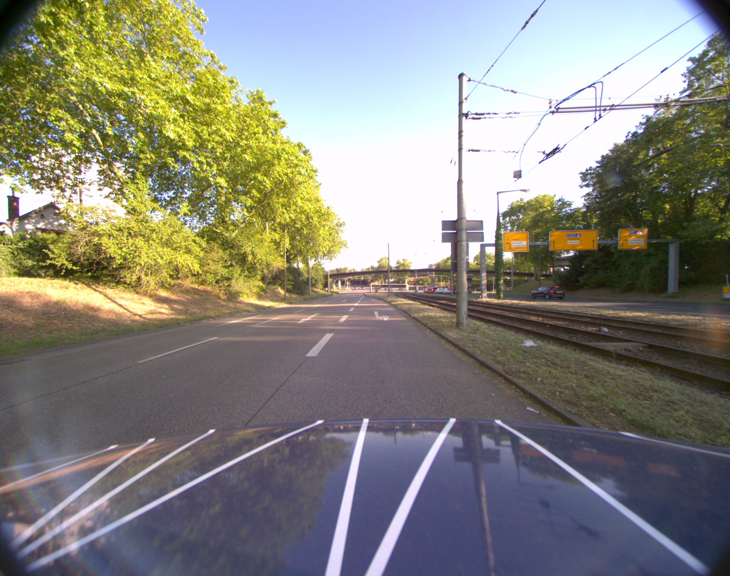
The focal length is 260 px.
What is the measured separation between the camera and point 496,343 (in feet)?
21.0

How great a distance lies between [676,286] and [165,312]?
46.3 metres

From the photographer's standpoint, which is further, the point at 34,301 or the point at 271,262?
the point at 271,262

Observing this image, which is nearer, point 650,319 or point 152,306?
point 650,319

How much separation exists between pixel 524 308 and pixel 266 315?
1746 cm

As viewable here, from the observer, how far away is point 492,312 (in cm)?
1540

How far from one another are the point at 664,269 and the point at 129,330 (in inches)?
1809

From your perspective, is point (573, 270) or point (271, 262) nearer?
point (271, 262)

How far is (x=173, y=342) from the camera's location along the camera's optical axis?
8782mm

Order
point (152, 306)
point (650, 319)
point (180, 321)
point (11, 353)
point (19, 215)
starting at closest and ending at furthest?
point (11, 353)
point (650, 319)
point (180, 321)
point (152, 306)
point (19, 215)

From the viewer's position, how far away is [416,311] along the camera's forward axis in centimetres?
1490

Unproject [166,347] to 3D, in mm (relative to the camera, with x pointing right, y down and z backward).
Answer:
(-6362, 1787, -8150)

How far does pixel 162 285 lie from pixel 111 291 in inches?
96.1

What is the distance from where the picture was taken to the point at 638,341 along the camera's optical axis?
24.6ft

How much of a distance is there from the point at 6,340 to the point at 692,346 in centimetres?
1966

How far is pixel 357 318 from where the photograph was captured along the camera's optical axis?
46.3ft

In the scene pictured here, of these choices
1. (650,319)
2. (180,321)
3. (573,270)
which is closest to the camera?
(650,319)

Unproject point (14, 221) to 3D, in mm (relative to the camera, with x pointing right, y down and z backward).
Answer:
(-27805, -5504, -20251)

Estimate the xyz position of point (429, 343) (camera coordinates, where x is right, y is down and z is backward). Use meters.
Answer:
(1.82, 1.53, -7.41)

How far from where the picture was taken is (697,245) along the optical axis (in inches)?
1029

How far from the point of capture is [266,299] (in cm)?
2990

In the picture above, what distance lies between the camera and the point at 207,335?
10046mm

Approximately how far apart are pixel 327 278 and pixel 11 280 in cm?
5786
